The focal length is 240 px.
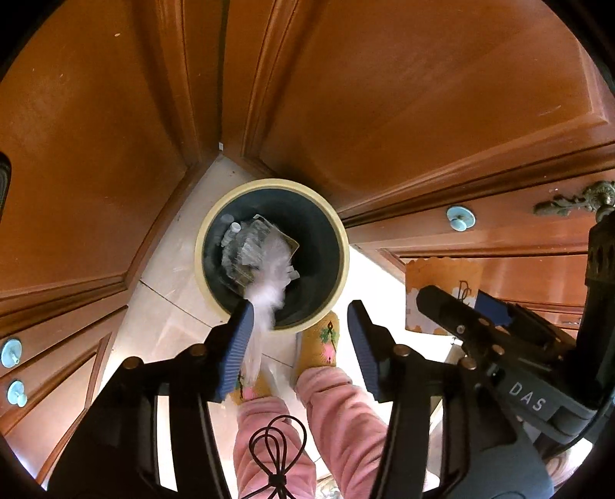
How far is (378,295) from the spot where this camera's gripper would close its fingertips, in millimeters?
588

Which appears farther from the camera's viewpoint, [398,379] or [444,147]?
[444,147]

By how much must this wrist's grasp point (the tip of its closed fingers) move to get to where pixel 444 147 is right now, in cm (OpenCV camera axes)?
(13.2, -12.2, 4.5)

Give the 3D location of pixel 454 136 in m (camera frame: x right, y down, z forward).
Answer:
(0.131, -0.091, 0.156)

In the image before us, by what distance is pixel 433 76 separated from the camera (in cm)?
12.0

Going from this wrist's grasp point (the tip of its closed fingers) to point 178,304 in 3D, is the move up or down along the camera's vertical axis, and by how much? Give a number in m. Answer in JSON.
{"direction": "down", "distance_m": 0.116}

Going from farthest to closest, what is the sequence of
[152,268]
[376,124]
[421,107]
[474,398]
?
1. [152,268]
2. [376,124]
3. [421,107]
4. [474,398]

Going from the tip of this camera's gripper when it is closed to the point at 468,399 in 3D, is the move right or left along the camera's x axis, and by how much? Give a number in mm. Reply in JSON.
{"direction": "right", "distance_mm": 54}

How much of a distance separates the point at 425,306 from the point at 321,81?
0.717 ft

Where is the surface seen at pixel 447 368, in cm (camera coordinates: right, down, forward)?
(5.4, 4.7, 6.6)

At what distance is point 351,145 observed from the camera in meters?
0.264

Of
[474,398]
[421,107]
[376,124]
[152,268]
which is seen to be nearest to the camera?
[474,398]

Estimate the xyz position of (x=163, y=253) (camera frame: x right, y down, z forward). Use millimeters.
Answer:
(-327, 27, 496)

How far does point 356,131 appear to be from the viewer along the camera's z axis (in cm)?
23.7

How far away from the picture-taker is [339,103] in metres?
0.210

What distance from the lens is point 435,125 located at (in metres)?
0.161

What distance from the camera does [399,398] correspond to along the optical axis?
5.2 cm

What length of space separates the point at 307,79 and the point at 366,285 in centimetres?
56.4

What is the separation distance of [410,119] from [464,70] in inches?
3.10

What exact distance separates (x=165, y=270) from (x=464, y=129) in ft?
1.967

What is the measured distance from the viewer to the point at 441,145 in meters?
0.176

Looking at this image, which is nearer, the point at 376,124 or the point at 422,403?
the point at 422,403

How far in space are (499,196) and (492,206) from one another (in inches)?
0.80

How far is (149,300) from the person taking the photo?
0.482 m

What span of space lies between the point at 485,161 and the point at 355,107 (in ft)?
0.442

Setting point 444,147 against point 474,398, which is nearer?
point 474,398

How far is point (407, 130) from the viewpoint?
0.190 metres
